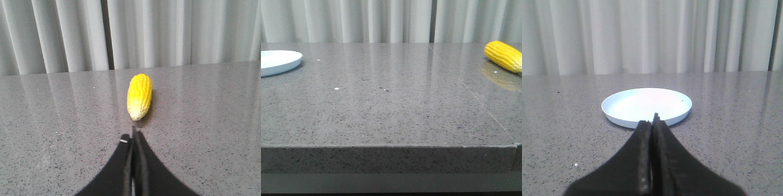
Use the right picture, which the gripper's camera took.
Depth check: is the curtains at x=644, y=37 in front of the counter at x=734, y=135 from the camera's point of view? No.
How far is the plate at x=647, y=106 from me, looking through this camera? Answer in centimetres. 44.6 centimetres.
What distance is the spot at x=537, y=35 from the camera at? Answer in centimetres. 73.0 centimetres.
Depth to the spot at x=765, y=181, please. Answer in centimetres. 23.0 centimetres.
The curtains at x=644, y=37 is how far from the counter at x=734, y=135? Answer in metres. 0.490 metres.
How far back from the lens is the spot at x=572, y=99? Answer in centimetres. 50.2 centimetres.
